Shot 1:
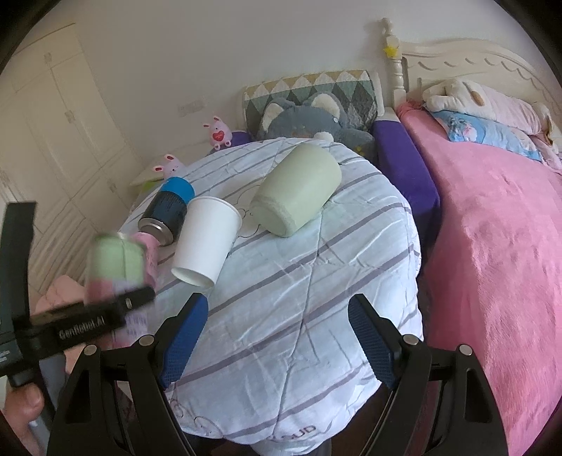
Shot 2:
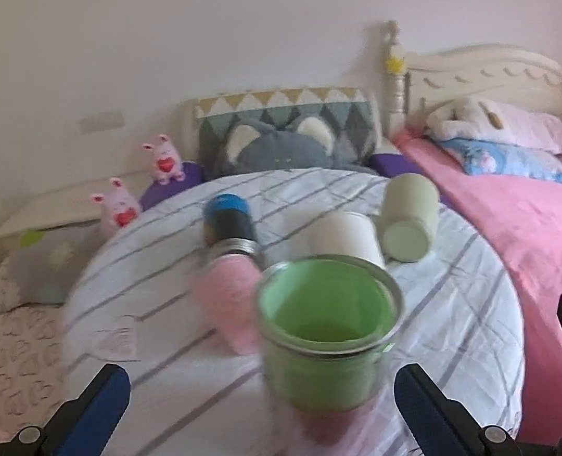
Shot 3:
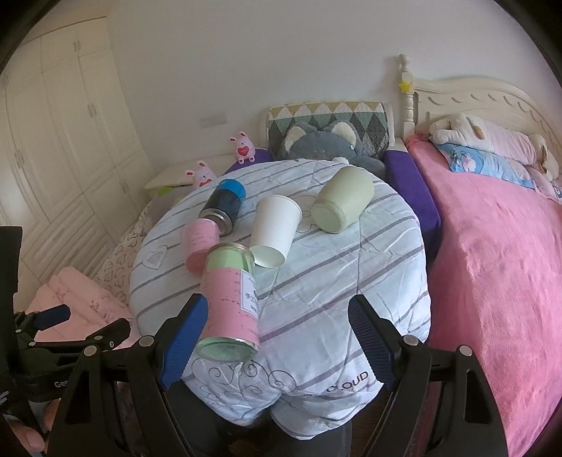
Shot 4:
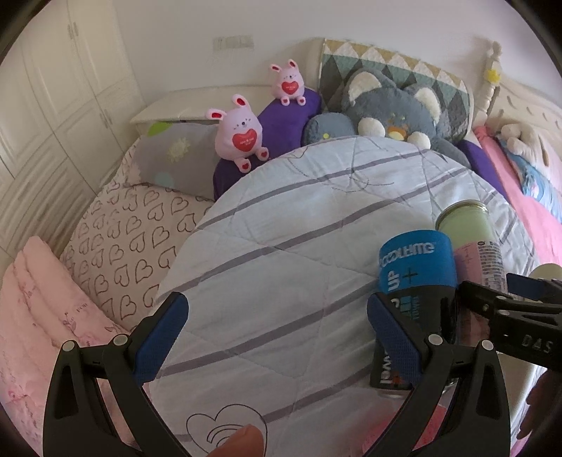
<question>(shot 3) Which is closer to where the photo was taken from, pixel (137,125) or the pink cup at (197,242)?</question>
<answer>pink cup at (197,242)</answer>
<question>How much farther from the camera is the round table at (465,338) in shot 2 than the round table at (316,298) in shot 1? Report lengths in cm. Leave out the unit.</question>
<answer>5</answer>
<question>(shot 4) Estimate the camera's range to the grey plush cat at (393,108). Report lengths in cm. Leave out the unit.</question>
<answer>57</answer>
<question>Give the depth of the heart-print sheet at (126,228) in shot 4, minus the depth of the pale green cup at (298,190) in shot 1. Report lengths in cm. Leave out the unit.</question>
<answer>54</answer>
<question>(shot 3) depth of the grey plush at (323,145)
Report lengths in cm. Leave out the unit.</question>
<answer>93</answer>
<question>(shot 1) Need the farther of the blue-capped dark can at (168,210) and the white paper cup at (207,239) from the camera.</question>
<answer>blue-capped dark can</answer>
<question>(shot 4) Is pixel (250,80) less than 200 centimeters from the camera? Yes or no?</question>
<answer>yes</answer>
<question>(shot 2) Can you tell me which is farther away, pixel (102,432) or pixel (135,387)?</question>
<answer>pixel (135,387)</answer>
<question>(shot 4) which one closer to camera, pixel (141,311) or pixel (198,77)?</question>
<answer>pixel (141,311)</answer>
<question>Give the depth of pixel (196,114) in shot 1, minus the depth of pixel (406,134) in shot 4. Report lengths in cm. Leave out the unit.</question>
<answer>68</answer>
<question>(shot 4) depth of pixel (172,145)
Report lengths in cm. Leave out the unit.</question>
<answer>80</answer>
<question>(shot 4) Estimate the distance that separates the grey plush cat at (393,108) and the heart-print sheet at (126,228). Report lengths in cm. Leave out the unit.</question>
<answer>112</answer>
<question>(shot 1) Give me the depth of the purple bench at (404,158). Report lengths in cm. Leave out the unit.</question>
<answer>54</answer>
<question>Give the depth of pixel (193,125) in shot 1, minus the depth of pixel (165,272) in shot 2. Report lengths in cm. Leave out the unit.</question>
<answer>98</answer>
